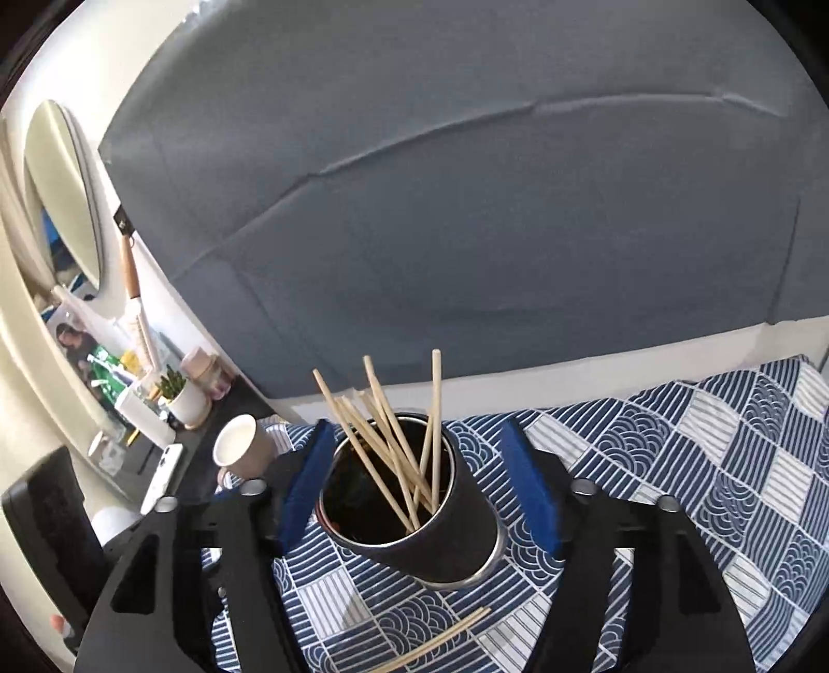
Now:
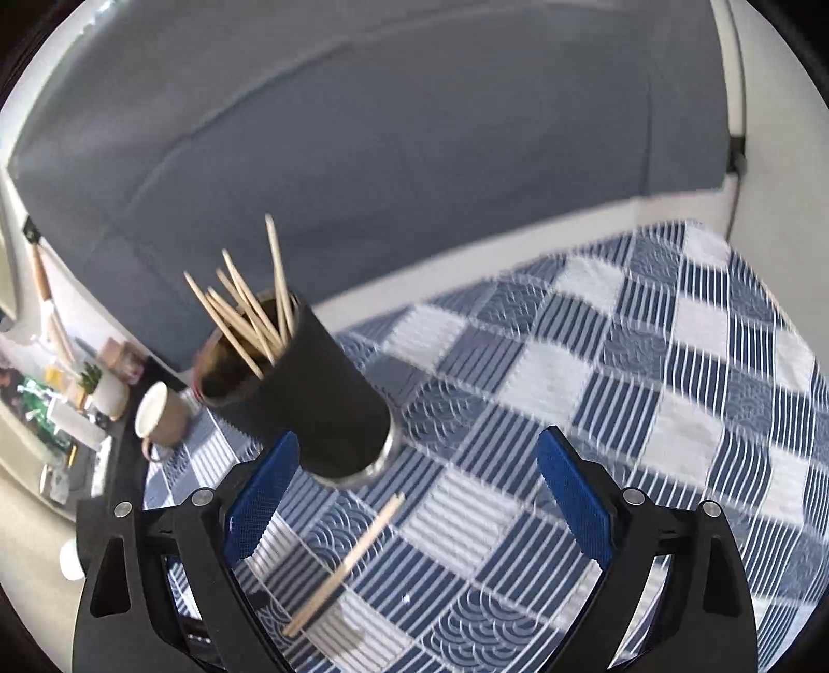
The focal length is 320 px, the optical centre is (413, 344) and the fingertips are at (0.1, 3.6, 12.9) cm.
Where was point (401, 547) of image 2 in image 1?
[472, 650]
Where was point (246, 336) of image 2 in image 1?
[378, 452]
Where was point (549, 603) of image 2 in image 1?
out of view
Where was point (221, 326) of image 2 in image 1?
[349, 435]
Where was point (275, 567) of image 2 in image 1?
[341, 634]
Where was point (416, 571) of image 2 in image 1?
[479, 671]
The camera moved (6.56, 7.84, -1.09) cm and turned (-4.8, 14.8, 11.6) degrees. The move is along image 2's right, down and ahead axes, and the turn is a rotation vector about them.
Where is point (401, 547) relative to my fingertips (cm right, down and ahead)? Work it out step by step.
Same point in image 1: (472, 650)
Lens distortion: too large to triangulate
Depth ~ 23.0 cm
Right of the camera ~ -1.0 cm
Down from the camera ~ 17.1 cm
From the fingertips = (right, down, depth) - fingertips = (-1.0, 17.1, 23.0) - (0.1, 3.6, 12.9) = (-1.1, 13.5, 10.1) cm
Would the fingertips close on that exact spot? no
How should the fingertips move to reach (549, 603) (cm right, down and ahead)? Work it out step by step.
Same point in image 1: out of view, so can't triangulate
Depth ~ 16.2 cm
Right of the camera ~ 10.1 cm
Down from the camera ~ 19.3 cm
From the fingertips = (right, down, depth) - fingertips = (10.1, 19.3, 16.2) - (0.1, 3.6, 12.9) = (10.0, 15.7, 3.3) cm
Would the fingertips close on that exact spot? no
